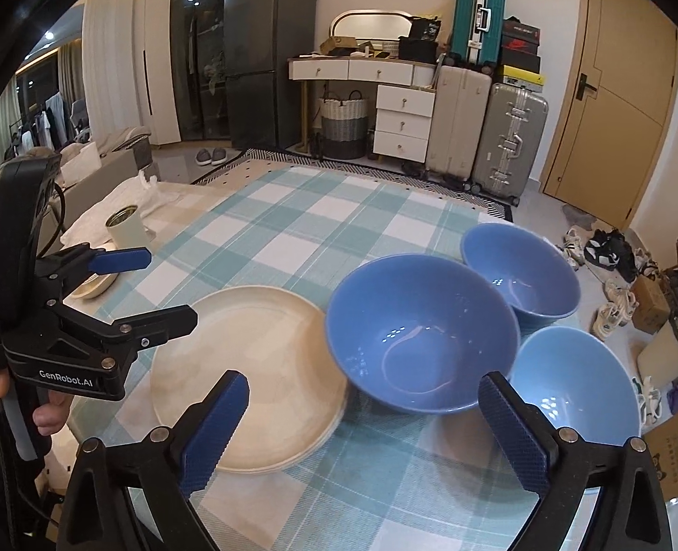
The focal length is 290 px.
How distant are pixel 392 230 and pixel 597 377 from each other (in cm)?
40.6

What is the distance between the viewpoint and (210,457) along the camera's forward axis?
72 millimetres

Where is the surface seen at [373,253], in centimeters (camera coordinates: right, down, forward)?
(5.5, -3.5, 45.8)

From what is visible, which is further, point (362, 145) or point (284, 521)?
point (362, 145)

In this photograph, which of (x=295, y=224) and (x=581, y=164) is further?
(x=581, y=164)

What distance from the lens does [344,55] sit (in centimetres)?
155.9

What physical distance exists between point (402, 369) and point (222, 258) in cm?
33.4

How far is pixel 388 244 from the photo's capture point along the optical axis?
477 mm

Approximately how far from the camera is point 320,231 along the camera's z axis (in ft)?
1.640

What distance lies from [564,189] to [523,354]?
2.475 m

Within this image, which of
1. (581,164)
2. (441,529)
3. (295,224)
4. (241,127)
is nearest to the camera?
(441,529)

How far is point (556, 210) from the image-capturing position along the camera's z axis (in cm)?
168.5

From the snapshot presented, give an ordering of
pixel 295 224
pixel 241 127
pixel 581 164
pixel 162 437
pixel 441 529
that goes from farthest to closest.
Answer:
pixel 241 127
pixel 581 164
pixel 295 224
pixel 441 529
pixel 162 437

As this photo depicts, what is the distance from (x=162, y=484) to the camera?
4.7 cm

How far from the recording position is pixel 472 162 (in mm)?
1636

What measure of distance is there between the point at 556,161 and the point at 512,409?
2.559 meters

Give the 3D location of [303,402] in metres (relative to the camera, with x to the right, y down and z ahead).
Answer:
(-0.039, 0.131, 0.274)

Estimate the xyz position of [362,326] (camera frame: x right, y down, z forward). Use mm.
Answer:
(24, 53, 295)

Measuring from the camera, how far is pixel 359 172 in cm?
186.2

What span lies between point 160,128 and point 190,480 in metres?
3.848

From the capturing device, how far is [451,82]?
1.357 metres

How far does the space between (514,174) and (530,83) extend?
2.176ft

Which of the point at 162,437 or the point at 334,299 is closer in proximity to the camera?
the point at 162,437
